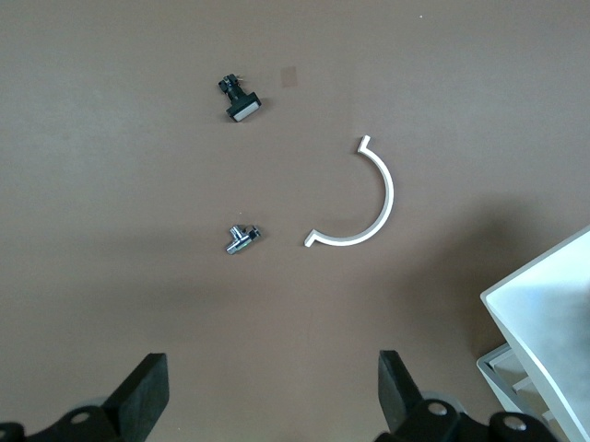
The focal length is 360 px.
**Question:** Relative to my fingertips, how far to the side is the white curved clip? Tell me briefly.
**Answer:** It's 3.7 centimeters to the right.

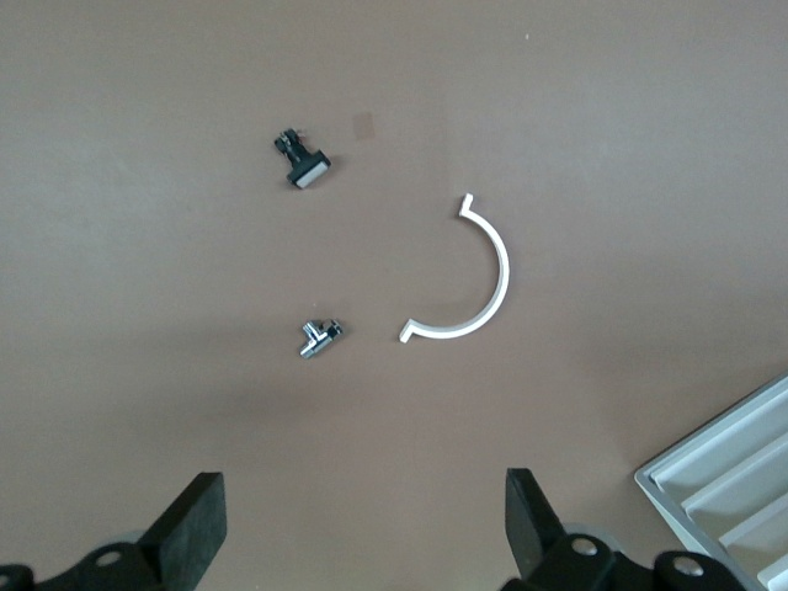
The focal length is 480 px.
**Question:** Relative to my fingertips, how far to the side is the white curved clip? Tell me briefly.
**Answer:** It's 3.0 centimeters to the right.

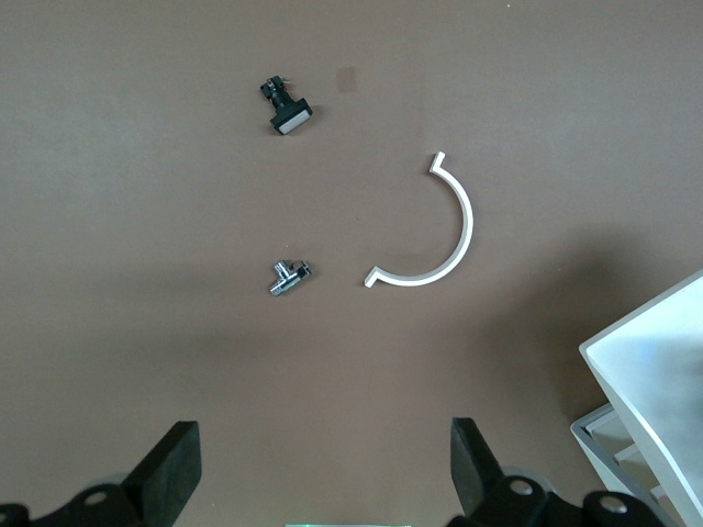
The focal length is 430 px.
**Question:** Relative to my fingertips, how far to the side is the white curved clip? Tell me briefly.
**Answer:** It's 3.9 centimeters to the right.

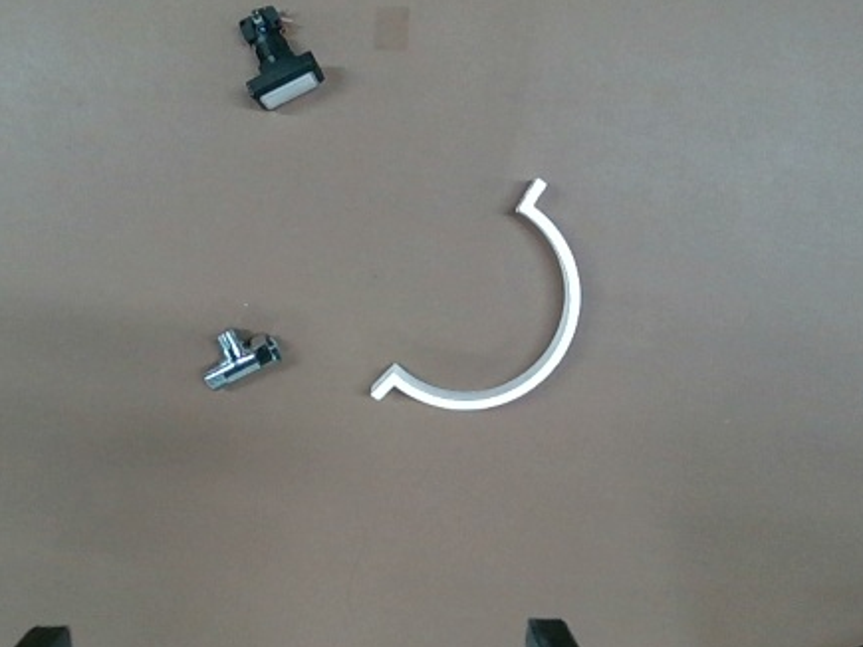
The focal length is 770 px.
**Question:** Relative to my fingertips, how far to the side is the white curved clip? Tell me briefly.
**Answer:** It's 4.2 centimeters to the right.

